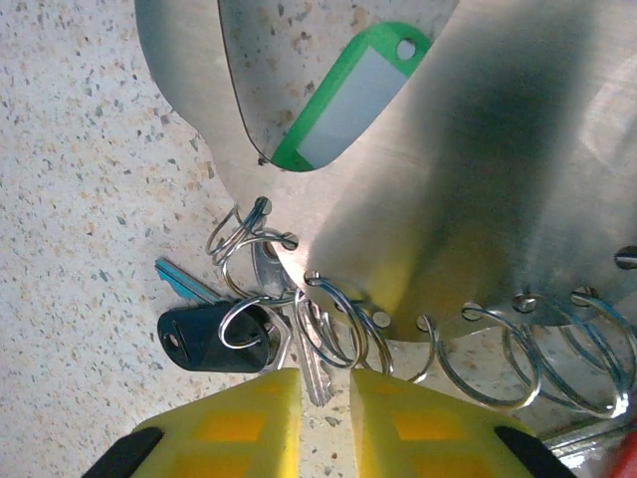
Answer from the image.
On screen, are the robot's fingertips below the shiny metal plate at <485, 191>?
Yes.
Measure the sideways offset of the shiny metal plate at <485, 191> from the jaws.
It's 2.9 centimetres to the right.
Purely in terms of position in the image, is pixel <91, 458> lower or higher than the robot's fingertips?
In the image, pixel <91, 458> appears lower than the robot's fingertips.
